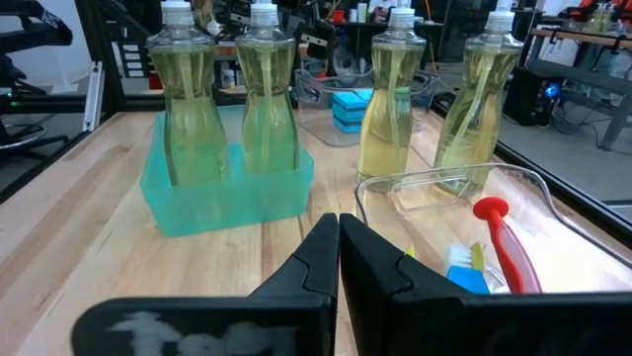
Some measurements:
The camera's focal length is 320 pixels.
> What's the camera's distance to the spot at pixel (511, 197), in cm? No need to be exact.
44 cm
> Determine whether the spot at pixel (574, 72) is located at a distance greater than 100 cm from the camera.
yes
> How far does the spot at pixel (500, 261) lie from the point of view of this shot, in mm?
257 mm
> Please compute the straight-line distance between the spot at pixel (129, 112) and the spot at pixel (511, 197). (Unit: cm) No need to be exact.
74 cm
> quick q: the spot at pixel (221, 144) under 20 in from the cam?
yes
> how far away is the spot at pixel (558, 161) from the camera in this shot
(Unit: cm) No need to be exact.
260 cm
